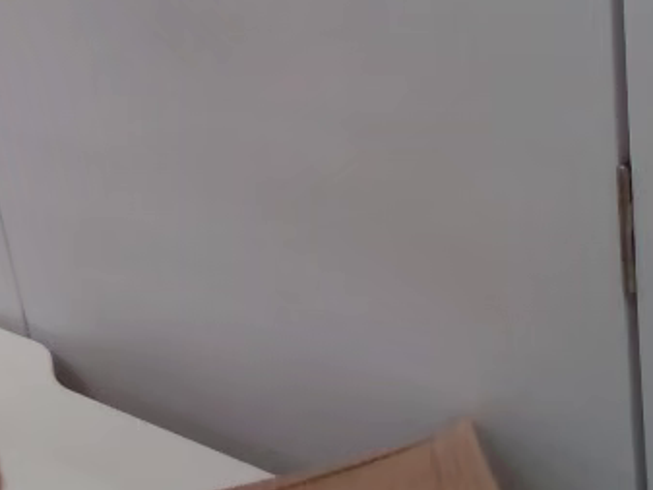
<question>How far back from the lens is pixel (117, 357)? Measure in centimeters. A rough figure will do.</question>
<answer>~64 cm.</answer>
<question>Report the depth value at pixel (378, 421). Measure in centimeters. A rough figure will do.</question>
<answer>~51 cm.</answer>
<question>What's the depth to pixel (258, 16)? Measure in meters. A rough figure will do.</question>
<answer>~0.48 m.</answer>
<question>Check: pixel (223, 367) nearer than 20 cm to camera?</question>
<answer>No.</answer>
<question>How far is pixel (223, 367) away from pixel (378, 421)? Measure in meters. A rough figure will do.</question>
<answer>~0.10 m.</answer>
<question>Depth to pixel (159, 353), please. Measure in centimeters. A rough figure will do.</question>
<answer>~61 cm.</answer>
